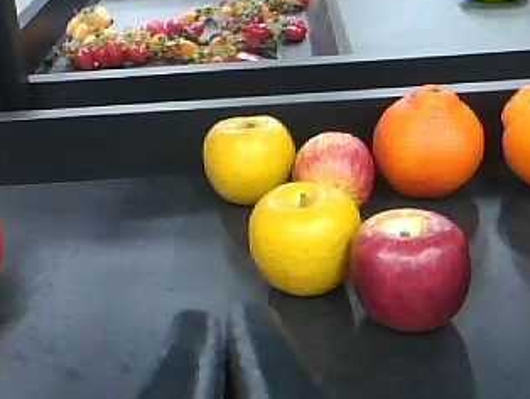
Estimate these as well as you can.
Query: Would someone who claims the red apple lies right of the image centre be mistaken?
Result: no
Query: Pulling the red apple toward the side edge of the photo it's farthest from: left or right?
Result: left
